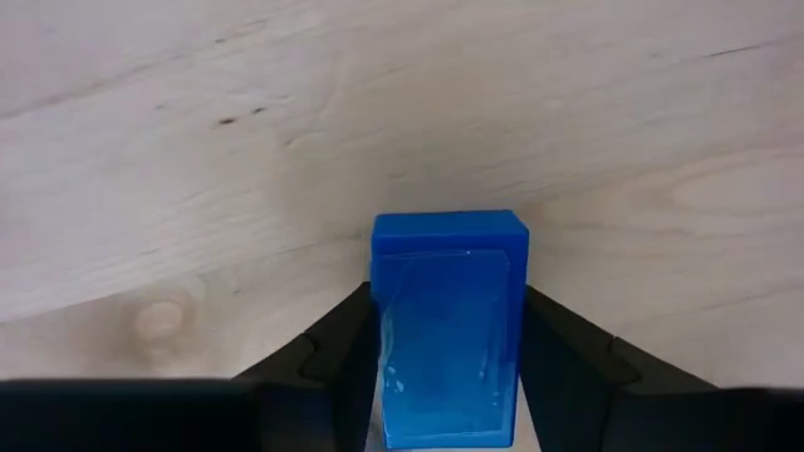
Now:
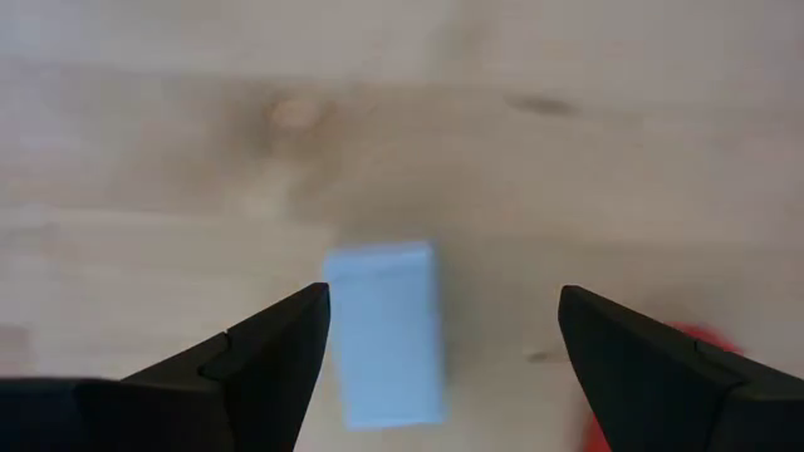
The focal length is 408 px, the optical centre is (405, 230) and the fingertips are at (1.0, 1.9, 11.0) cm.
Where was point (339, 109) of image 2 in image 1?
[199, 302]
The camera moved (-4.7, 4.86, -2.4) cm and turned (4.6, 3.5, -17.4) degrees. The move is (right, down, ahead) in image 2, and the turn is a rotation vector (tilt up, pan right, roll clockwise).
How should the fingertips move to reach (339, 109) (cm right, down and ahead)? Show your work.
In image 1: (199, 302)
Lens distortion: small
With the camera's turn undone = (199, 302) rotated by (-4.6, -3.5, 17.4) degrees = (146, 267)
Disparity in x = 146 - 339 = -193 px
Pixels from centre = 146 - 405 = -259 px
Depth = (focal length · move right - pixels from centre · move ahead) / disparity = (408 · (-4.7) - (-259) · (-2.4)) / (-193) = (-1917.6 - 621.6) / (-193) = -2539.2 / (-193) = 13.2 cm
Right of the camera = (x - centre x) · depth / focal length = (339 - 405) · 13.2 / 408 = -2.1 cm
Down from the camera = (y - centre y) · depth / focal length = (109 - 230) · 13.2 / 408 = -3.9 cm
Offset = (right, down, depth) - fingertips = (-2.1, -3.9, 13.2) - (1.0, 1.9, 11.0) = (-3.1, -5.8, 2.2) cm
If I closed now, would that point be between the fingertips? no
